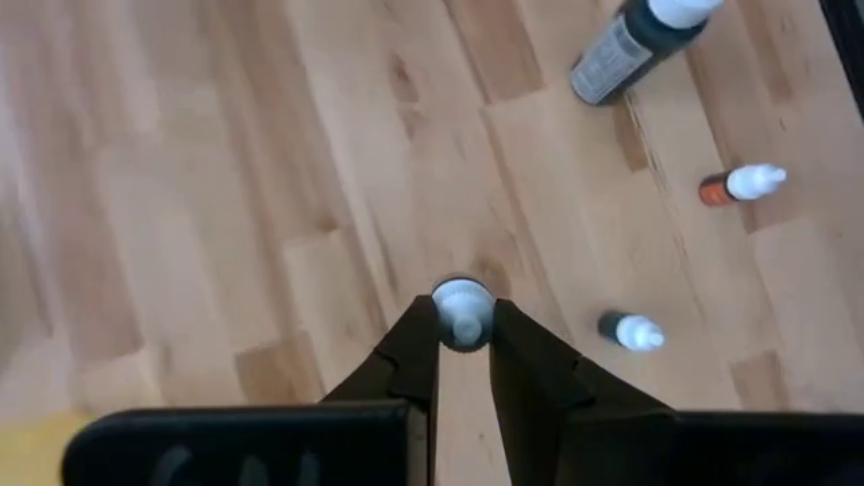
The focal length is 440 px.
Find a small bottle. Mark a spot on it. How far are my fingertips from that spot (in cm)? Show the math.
Where the fingertips would meet: at (475, 323), depth ≈ 11.0 cm
Small bottle: at (748, 182), depth ≈ 22.3 cm
Forward = object depth - fingertip depth = 22.3 - 11.0 = 11.3 cm
Right of the fingertips ≈ 15.1 cm
Down from the fingertips ≈ -5.2 cm
Total distance = sqrt(forward^2 + right^2 + down^2) = sqrt(11.3^2 + 15.1^2 + (-5.2)^2) = 19.6 cm
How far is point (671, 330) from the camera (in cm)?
25.1
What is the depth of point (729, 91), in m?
0.26
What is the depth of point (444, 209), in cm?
25.1
